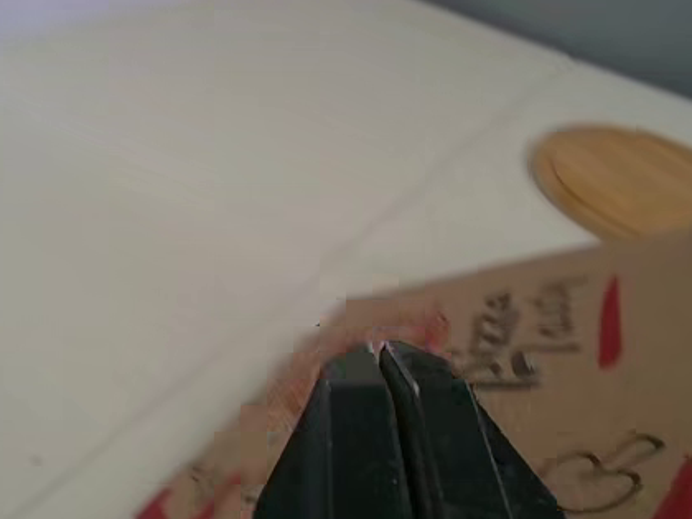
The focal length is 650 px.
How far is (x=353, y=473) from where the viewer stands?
63 mm

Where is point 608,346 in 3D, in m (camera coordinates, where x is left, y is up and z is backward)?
(-0.058, -0.020, -0.146)

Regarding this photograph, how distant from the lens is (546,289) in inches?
7.03

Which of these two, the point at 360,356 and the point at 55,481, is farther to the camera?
the point at 55,481

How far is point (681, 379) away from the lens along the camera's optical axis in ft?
0.42

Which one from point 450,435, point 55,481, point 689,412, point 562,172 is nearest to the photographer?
point 450,435

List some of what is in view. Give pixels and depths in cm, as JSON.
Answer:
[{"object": "red-printed lid", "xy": [617, 401], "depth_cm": 12.8}]

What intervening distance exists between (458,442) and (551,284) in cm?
12.1

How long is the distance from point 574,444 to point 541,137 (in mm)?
507

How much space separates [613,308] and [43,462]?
0.803 ft

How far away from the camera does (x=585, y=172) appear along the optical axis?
0.54 m

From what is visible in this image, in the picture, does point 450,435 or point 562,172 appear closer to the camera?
point 450,435

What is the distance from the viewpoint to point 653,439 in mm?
116

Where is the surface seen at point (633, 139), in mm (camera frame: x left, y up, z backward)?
(-257, 107, -595)

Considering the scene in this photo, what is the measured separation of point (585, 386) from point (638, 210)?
1.335ft

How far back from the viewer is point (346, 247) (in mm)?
425

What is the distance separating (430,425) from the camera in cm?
7.0

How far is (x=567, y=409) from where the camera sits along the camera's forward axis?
0.13 m
